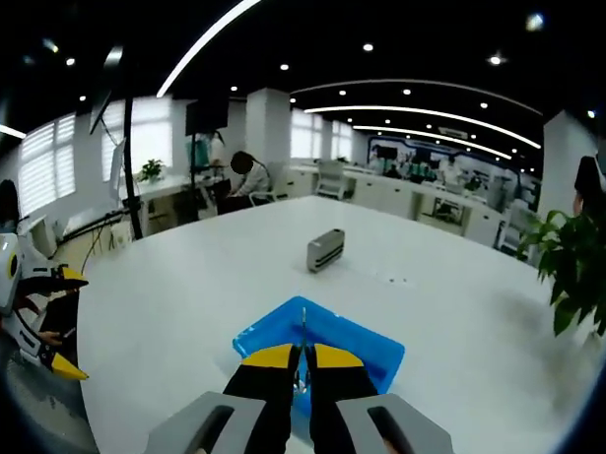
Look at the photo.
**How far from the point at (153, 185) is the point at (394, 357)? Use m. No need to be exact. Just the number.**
2.7

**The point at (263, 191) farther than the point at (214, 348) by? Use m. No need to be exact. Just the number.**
2.1

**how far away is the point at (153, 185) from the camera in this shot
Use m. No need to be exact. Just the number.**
2.0

